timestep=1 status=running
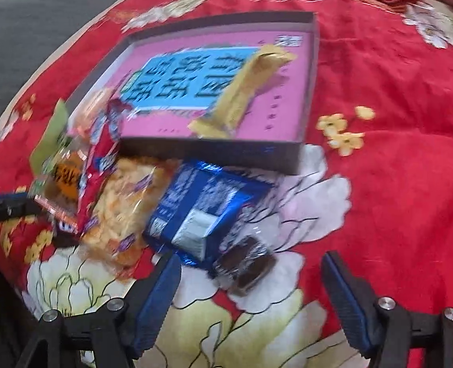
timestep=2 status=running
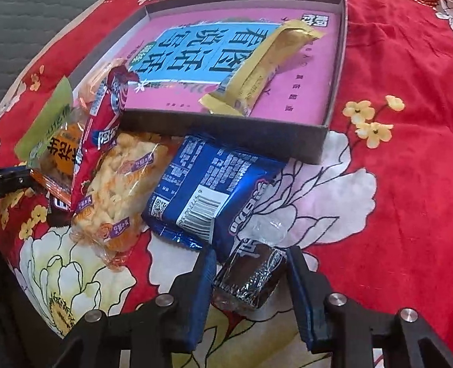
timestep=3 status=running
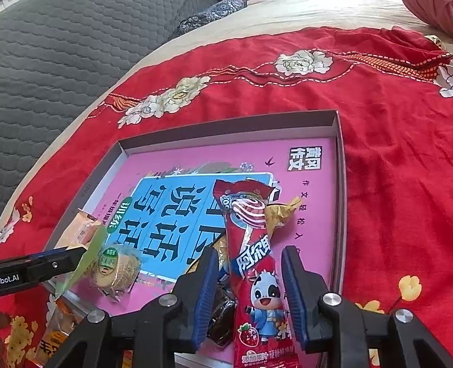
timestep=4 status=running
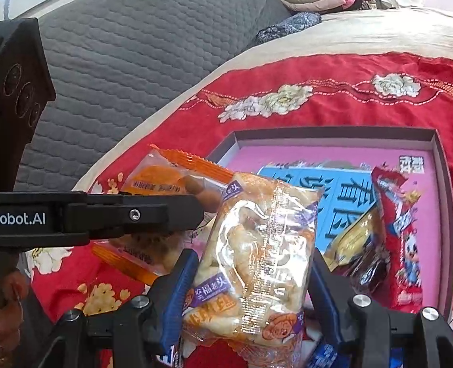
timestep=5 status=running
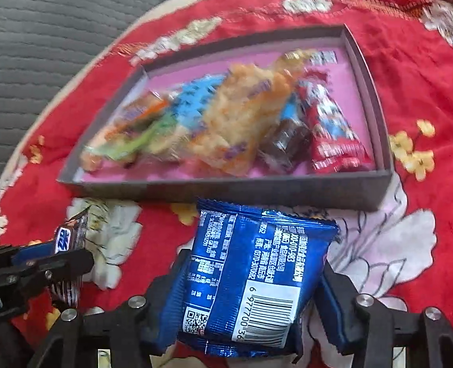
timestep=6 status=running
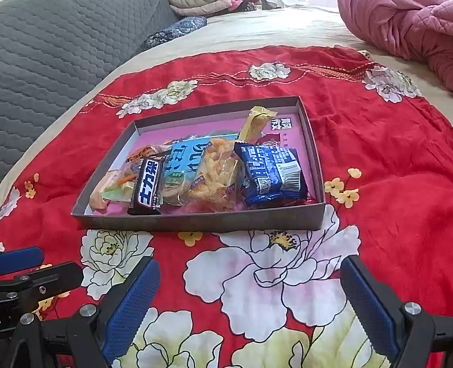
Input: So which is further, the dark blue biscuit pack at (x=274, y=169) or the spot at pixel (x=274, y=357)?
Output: The dark blue biscuit pack at (x=274, y=169), I'd say.
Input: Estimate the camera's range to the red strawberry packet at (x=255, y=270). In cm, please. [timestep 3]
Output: Depth: 12.0 centimeters.
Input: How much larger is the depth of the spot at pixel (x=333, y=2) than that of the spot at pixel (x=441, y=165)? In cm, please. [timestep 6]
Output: My estimate is 173.1 centimeters.
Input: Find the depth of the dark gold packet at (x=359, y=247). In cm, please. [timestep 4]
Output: 16.2 centimeters from the camera.
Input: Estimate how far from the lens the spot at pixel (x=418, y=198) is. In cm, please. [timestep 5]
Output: Roughly 11.6 centimeters from the viewpoint.
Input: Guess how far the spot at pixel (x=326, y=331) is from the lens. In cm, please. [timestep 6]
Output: Depth: 14.3 centimeters.
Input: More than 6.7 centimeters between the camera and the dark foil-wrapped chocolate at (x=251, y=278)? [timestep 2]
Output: yes
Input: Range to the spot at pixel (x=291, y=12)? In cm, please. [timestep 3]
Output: The spot at pixel (x=291, y=12) sits about 68.3 centimeters away.
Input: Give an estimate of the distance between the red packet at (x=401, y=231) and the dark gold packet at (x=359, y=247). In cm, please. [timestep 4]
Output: Looks like 3.8 centimeters.
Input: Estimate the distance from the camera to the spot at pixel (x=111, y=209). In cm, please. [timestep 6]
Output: The depth is 30.3 centimeters.
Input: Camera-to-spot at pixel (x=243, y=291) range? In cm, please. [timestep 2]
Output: About 9.7 centimeters.
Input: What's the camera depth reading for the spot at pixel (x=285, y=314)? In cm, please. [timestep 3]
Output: About 11.0 centimeters.
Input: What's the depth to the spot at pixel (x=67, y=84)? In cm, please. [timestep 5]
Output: 63.1 centimeters, roughly.
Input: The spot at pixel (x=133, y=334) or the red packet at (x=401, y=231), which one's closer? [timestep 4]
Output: Should be the spot at pixel (x=133, y=334).
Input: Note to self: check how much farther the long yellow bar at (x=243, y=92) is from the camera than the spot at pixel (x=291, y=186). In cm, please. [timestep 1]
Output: 2.7 centimeters, approximately.
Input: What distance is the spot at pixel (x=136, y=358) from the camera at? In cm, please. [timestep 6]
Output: The spot at pixel (x=136, y=358) sits about 15.7 centimeters away.
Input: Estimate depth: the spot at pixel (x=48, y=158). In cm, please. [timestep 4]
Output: I'd estimate 57.1 centimeters.
